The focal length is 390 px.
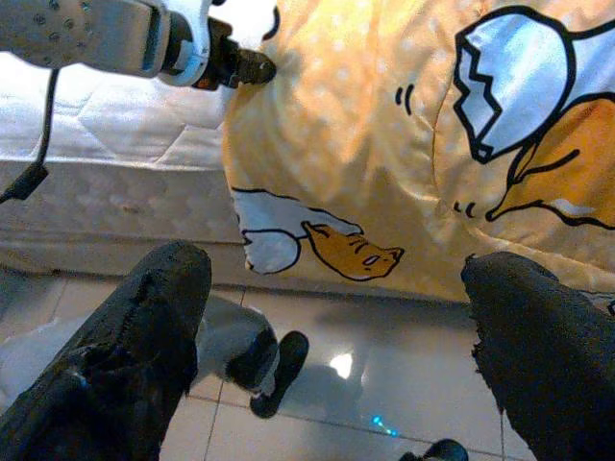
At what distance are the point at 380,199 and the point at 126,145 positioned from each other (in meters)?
0.328

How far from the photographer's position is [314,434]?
749mm

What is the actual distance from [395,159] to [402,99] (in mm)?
55

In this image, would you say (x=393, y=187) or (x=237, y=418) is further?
(x=237, y=418)

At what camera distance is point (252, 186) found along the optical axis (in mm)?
468

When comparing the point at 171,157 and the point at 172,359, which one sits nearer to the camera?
the point at 172,359

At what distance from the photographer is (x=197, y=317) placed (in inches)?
3.56

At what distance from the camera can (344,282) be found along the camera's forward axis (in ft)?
1.978

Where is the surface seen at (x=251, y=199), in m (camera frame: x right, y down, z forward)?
(-0.067, -0.034, 0.482)

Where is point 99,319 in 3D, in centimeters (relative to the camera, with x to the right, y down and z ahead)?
(-3.6, 1.6, 6.7)

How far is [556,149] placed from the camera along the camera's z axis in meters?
0.320

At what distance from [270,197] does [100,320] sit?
0.417 meters

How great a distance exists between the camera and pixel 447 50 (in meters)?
0.312

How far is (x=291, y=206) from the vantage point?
1.616ft

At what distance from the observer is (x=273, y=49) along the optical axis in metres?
0.376

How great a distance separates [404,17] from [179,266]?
0.315m

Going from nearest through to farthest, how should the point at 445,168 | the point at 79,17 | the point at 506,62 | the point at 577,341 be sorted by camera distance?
the point at 577,341
the point at 79,17
the point at 506,62
the point at 445,168

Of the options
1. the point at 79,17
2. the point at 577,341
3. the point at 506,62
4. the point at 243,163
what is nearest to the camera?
the point at 577,341

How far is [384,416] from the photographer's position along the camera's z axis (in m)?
0.729

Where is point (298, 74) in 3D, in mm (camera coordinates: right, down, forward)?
(-7, -143, 364)

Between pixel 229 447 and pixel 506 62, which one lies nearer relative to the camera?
pixel 506 62

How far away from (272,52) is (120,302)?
357 millimetres

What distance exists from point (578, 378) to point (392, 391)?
2.453ft
